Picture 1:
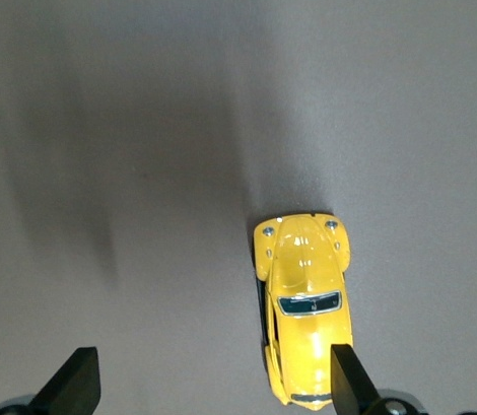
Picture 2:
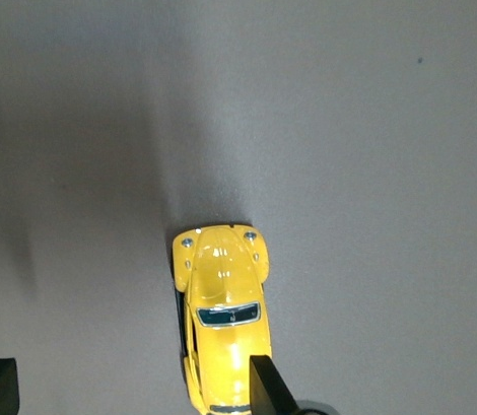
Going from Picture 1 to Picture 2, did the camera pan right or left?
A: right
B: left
A

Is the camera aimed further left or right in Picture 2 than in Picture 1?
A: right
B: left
A

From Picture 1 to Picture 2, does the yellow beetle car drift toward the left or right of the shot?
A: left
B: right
A

